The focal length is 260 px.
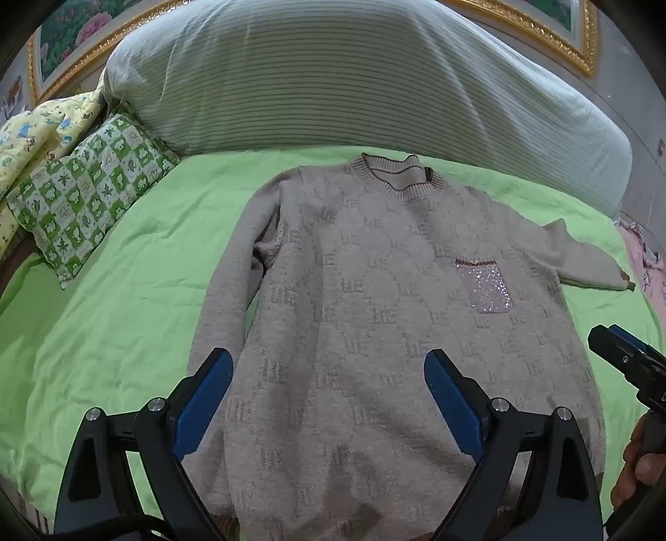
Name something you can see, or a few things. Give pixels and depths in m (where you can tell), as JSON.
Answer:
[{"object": "green sheet", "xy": [104, 333]}, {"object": "green checked cushion", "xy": [92, 187]}, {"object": "large striped pillow", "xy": [354, 83], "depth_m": 0.371}, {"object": "sparkly chest pocket", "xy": [485, 287], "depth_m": 0.298}, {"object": "small beige knit sweater", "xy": [375, 300], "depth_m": 0.290}]

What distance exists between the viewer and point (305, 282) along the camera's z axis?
280mm

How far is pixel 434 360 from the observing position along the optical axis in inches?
3.98

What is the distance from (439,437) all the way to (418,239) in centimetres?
26.2

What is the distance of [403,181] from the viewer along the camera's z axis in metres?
0.414

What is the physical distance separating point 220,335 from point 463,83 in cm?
54.0

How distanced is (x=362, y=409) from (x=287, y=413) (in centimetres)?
6.7

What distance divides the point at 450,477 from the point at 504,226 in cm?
41.3

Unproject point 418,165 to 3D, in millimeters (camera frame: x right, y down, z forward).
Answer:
(158, -199, 413)

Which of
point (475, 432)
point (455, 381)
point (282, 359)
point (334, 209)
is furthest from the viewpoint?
point (334, 209)

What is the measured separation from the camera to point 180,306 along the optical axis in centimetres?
26.5

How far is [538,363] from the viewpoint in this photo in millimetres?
220

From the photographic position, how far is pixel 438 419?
7.71 inches

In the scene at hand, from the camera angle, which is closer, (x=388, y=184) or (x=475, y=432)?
(x=475, y=432)

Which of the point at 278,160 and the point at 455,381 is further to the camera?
the point at 278,160

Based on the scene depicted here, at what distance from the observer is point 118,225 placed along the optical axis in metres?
0.347

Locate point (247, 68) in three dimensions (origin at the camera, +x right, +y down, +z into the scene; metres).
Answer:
(-0.153, -0.384, 0.337)

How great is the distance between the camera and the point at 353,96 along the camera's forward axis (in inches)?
15.42
